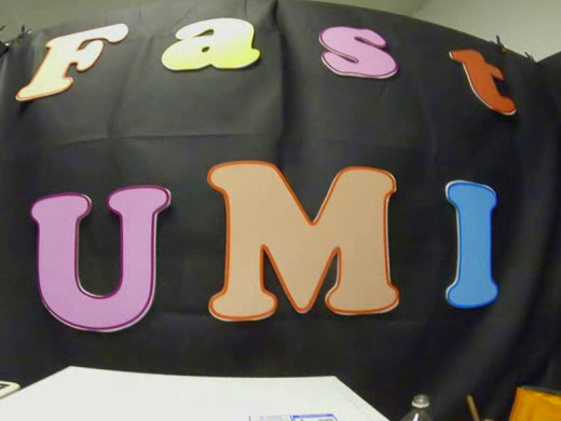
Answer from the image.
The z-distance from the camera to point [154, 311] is 20.7 inches.
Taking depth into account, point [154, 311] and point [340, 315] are 12.4 inches apart.
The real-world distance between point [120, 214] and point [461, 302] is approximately 26.4 inches.
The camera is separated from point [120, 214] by 22.7 inches.
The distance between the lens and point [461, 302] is 23.2 inches.
